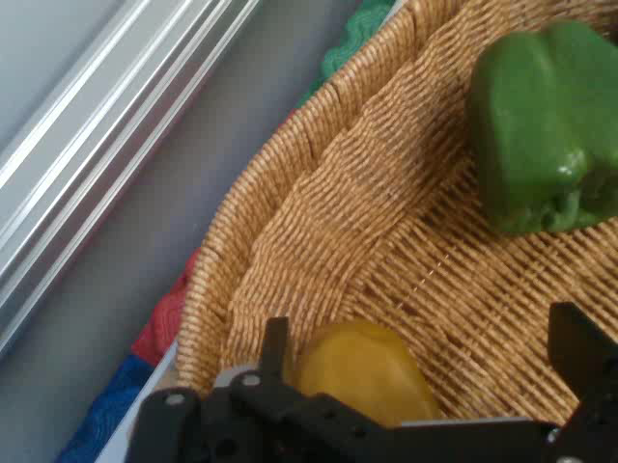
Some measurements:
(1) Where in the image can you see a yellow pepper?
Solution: <363, 377>
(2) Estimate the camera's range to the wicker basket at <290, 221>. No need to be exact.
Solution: 24 cm
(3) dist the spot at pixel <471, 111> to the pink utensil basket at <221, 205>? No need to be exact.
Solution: no pink utensil basket visible
